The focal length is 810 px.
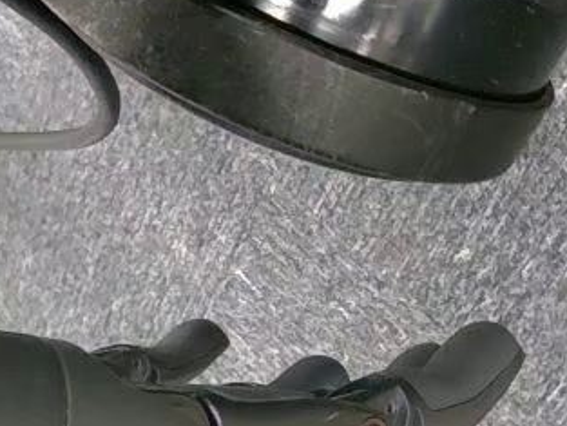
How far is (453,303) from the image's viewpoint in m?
0.755

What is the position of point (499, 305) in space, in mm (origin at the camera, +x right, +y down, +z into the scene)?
(195, 84, 726)

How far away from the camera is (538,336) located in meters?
0.702

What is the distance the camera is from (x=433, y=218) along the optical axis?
76.8 cm

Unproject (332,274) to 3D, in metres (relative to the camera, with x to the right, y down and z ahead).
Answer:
(0.051, 0.065, 0.843)

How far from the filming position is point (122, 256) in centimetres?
105.7

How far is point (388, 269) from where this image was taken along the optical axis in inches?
31.50

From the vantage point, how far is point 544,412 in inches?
27.50

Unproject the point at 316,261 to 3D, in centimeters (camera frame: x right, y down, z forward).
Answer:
(3.5, 5.2, 85.6)

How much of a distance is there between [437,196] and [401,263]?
0.076 metres

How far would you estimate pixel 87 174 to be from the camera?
1097 mm

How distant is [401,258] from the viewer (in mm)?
790

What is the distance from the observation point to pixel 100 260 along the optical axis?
1086mm
